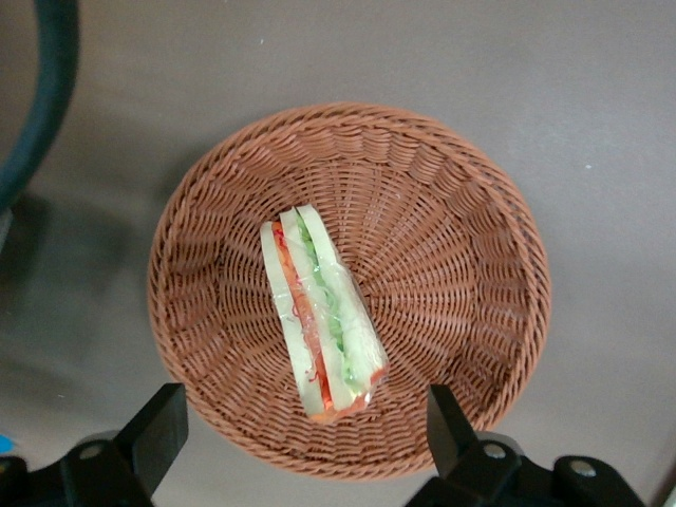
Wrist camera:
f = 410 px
Q1. Does the end effector need a leftward or rightward shift to align with the basket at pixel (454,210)?
A1. Pretty sure it's right.

Q2. To line the hand up with the sandwich, how far left or right, and how far up or down?
A2. You'd go 1 mm right and 3 mm up.

Q3. What vertical jog, in the gripper frame, puts the fingertips in line with the basket?
A3. Just 63 mm up.

Q4. If I'm looking through this camera, how far away is the sandwich?
A4. Depth: 261 mm.

Q5. I'd like the distance from the camera to the basket.
A5. That's 313 mm.

